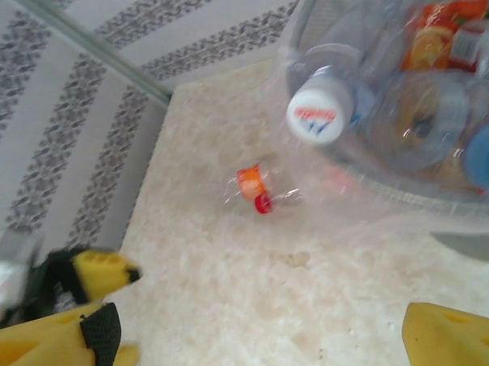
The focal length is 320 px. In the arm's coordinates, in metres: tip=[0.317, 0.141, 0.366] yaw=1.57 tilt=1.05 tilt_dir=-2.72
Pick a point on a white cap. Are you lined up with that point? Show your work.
White cap: pixel (321, 109)
Spot straight below the gripper: (448, 344)
Gap right in the image ≈ 0.011 m, after correcting for the viewing angle (in raw pixels, the point is left of the landing spot)
Gap up in the image ≈ 0.102 m
Image right, in the arm's axes = (cos(yaw), sin(yaw)) = (cos(1.57), sin(1.57)) = (0.001, 1.000)
Image up, in the arm's axes = (-sin(yaw), cos(yaw)) = (-1.000, 0.001)
Move = gap right * image right + gap up * image up = 0.011 * (0.001, 1.000) + 0.102 * (-1.000, 0.001) = (-0.102, 0.011) m
New position = tip + move = (0.317, 0.141) + (-0.102, 0.011) = (0.215, 0.152) m
Distance to move = sqrt((-0.102)^2 + 0.011^2) = 0.103 m
Lined up (within 0.02 m)? 0.103 >= 0.02, so no
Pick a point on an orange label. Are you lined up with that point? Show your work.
Orange label: pixel (426, 36)
Spot straight below the gripper: (448, 344)
Gap right in the image ≈ 0.069 m, after correcting for the viewing angle (in raw pixels, the point is left of the landing spot)
Gap up in the image ≈ 0.230 m
Image right, in the arm's axes = (cos(yaw), sin(yaw)) = (cos(1.57), sin(1.57)) = (0.001, 1.000)
Image up, in the arm's axes = (-sin(yaw), cos(yaw)) = (-1.000, 0.001)
Move = gap right * image right + gap up * image up = 0.069 * (0.001, 1.000) + 0.230 * (-1.000, 0.001) = (-0.230, 0.069) m
New position = tip + move = (0.317, 0.141) + (-0.230, 0.069) = (0.087, 0.210) m
Distance to move = sqrt((-0.230)^2 + 0.069^2) = 0.240 m
Lined up (within 0.02 m)? 0.240 >= 0.02, so no
